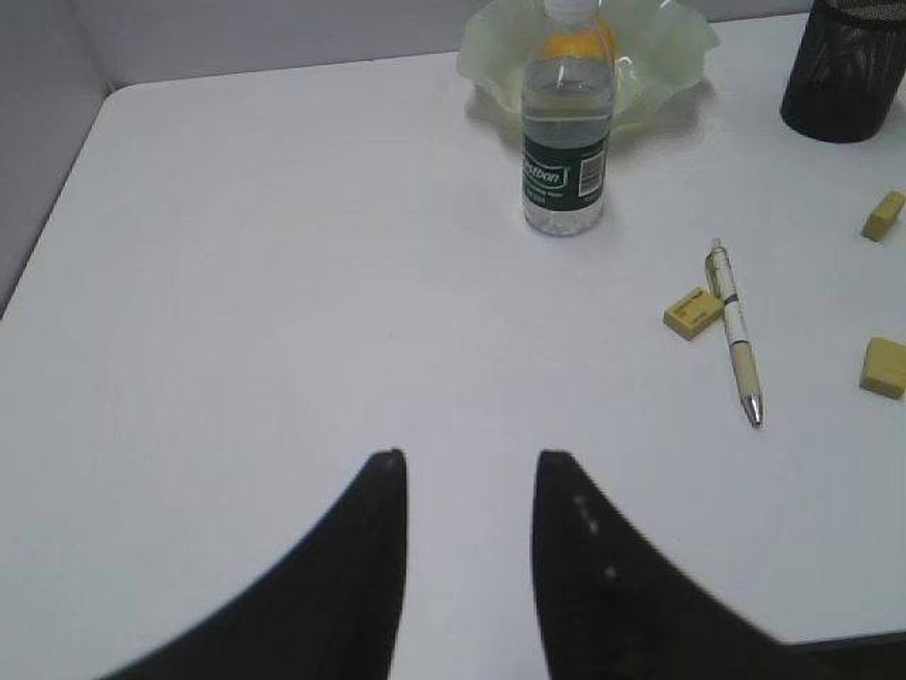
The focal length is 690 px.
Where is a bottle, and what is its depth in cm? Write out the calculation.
Pixel: (566, 135)
Opposite edges: (521, 118), (612, 118)
Span in the image = 612 - 521 = 91 px
Physical span: about 5.7 cm
Distance from the camera = focal length * physical span / span in the image = 690 * 5.7 / 91 = 43.2 cm
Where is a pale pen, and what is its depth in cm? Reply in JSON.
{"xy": [736, 333], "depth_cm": 43.3}
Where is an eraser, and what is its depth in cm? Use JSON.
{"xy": [692, 313], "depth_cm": 43.5}
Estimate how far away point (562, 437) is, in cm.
39.5
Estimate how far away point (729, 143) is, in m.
0.561
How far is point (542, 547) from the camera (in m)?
0.108
